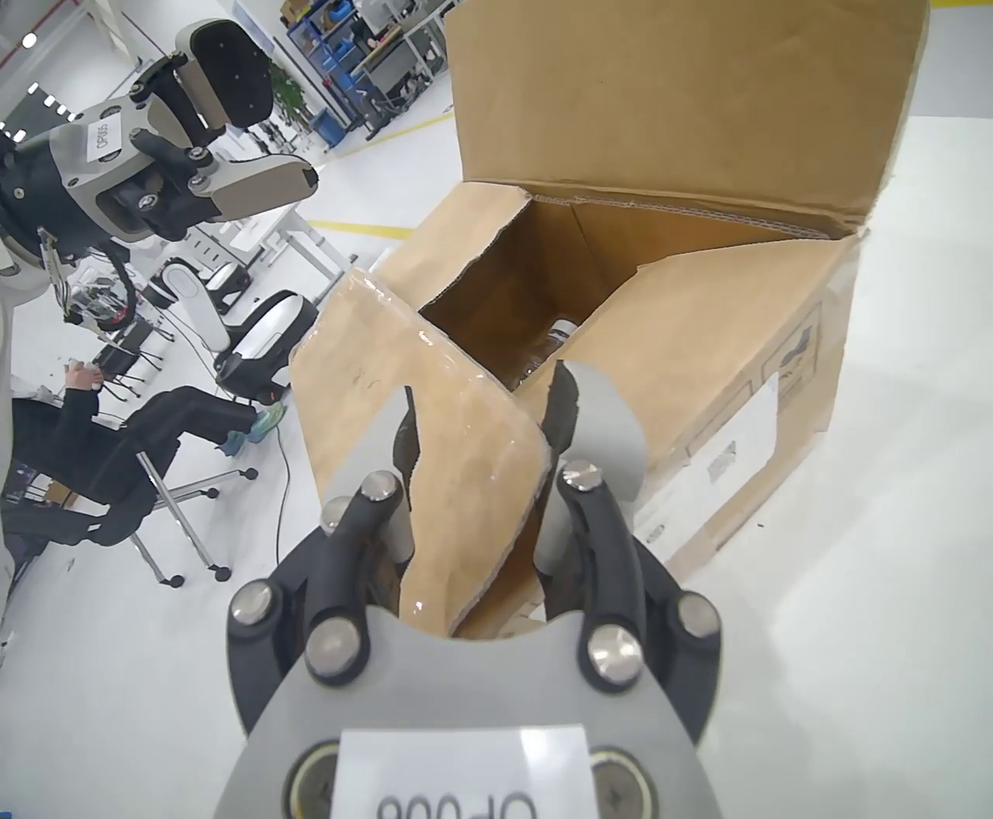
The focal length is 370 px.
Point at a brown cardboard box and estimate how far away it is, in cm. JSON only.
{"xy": [677, 171], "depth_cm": 17.3}
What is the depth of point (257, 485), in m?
1.843
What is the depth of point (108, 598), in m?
2.103
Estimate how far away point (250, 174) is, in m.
0.172
